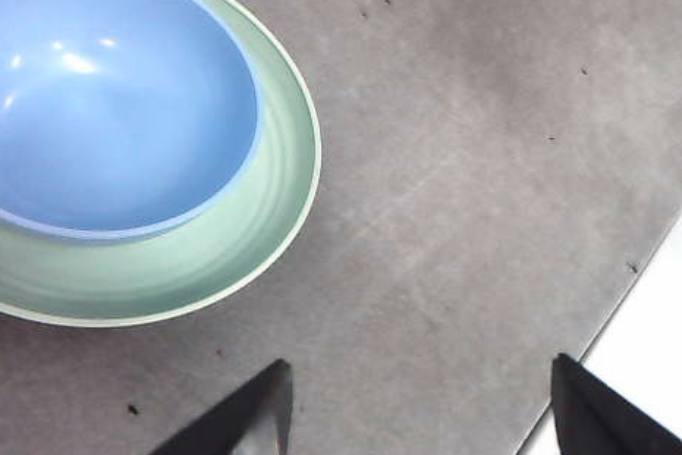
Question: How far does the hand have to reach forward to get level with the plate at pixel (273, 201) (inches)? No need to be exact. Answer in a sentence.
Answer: Ignoring sideways offset, the plate at pixel (273, 201) is ahead of the fingertips along the gripper's axis by 8 inches.

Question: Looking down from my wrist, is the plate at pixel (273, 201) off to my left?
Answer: Yes.

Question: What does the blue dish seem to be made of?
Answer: Smooth, shiny plastic

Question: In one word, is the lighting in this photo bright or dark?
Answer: Bright

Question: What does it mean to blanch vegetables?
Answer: Boil briefly, then cool in ice water

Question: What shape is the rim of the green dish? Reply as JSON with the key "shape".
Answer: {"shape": "round"}

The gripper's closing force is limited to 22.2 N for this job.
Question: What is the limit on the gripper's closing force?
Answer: The gripper's closing force is limited to 22.2 N.

